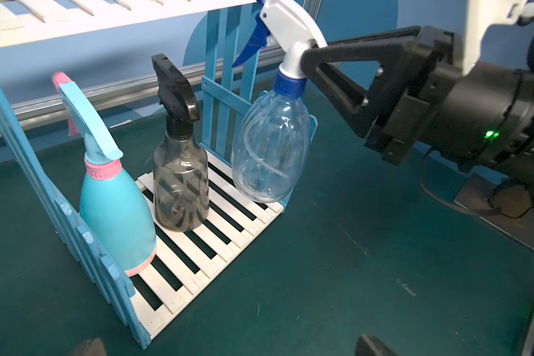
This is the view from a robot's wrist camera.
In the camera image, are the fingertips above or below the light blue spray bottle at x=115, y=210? below
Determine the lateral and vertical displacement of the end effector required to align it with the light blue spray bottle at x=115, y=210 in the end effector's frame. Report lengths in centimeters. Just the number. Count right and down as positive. [-11.0, 3.8]
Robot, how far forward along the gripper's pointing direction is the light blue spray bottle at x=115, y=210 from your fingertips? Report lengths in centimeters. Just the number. 15.2
